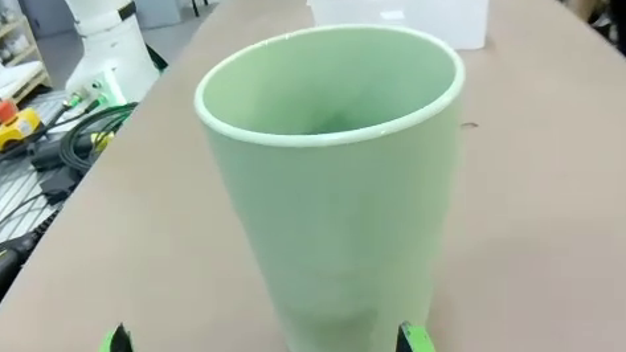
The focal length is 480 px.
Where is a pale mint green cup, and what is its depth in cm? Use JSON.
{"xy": [364, 152], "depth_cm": 11.9}
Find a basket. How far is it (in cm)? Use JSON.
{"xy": [410, 3], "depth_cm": 48.5}
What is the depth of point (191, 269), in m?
0.316
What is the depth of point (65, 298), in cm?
31.5
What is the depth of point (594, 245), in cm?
25.4
